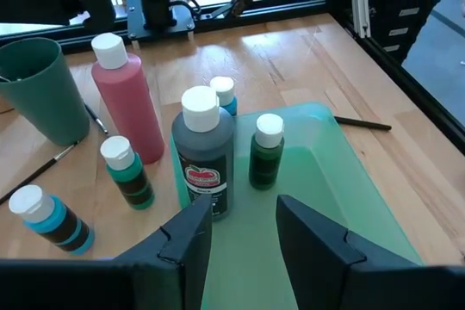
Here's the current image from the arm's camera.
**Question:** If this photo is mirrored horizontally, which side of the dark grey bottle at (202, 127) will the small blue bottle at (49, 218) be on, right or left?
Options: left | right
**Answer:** right

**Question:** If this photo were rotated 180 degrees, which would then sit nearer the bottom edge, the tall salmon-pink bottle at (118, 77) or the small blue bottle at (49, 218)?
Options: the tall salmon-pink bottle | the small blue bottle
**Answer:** the tall salmon-pink bottle

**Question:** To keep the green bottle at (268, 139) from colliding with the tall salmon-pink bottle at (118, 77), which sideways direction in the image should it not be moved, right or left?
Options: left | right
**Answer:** left

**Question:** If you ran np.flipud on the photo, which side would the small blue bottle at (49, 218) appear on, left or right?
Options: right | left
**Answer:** left

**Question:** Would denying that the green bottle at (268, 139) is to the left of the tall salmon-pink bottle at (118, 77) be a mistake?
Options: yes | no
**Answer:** no

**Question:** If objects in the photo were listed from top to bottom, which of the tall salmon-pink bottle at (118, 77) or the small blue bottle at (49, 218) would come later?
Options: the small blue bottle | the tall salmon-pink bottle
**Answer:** the small blue bottle

